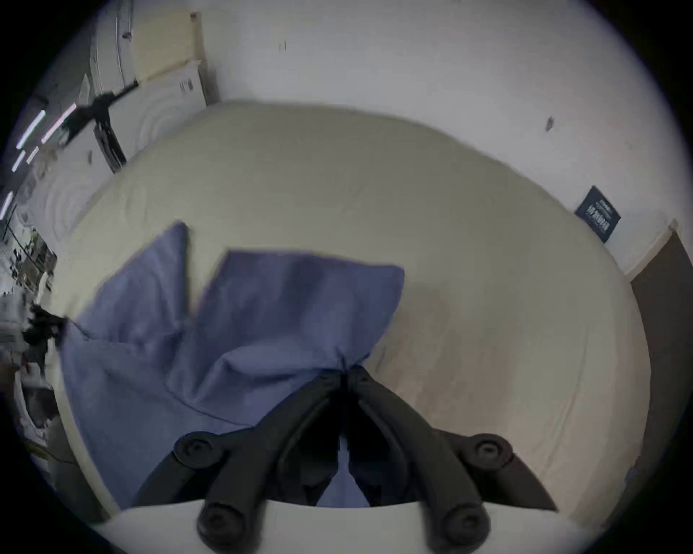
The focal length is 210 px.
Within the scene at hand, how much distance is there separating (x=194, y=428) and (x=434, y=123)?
811mm

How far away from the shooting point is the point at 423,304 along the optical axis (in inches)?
7.02

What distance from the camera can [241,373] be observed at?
12.6cm

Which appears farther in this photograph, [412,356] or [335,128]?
[335,128]

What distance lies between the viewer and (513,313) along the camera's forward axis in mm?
173

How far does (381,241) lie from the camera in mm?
213

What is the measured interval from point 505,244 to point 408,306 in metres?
0.183

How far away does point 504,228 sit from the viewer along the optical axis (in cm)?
24.3

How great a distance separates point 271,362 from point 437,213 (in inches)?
9.81

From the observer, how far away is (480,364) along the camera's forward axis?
0.149 metres

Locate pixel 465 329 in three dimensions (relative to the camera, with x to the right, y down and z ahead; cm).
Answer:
(11.0, 4.9, 16.6)

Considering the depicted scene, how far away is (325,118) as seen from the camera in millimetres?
433

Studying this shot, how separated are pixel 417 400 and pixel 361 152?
0.370 m

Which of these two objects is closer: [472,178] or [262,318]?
[262,318]

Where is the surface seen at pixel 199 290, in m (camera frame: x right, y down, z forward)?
(-0.150, 0.013, 0.174)

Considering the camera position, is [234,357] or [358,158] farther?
[358,158]

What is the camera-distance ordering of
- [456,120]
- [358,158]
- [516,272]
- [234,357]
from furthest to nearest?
[456,120]
[358,158]
[516,272]
[234,357]

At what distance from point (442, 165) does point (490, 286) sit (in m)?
0.259

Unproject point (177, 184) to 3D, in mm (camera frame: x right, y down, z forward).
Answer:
(-321, -176, 274)

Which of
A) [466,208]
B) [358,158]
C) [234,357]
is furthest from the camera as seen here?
[358,158]

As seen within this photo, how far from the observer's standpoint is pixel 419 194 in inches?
10.26

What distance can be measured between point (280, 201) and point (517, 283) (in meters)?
0.313

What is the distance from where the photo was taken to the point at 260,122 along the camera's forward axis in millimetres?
431
